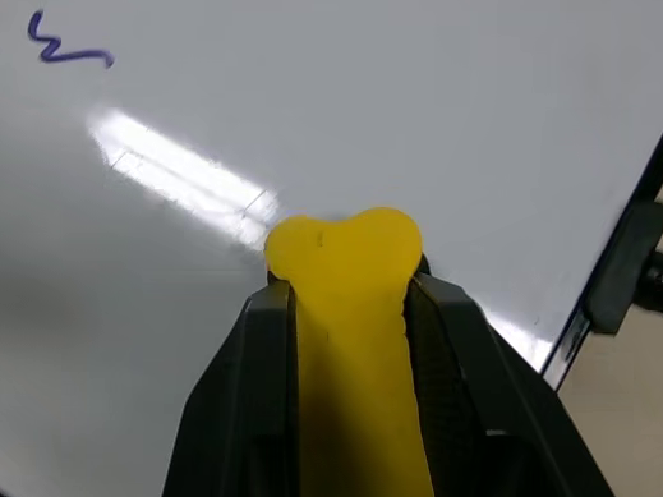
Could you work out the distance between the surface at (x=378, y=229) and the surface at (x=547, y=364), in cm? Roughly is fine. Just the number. 5
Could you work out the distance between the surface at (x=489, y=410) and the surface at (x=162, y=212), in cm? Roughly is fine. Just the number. 9
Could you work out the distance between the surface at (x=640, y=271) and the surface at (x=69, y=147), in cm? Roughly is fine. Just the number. 15
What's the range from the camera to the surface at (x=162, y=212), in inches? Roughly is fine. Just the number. 5
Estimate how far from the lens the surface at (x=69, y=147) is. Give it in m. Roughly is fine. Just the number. 0.13
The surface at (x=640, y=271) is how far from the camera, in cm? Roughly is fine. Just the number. 12
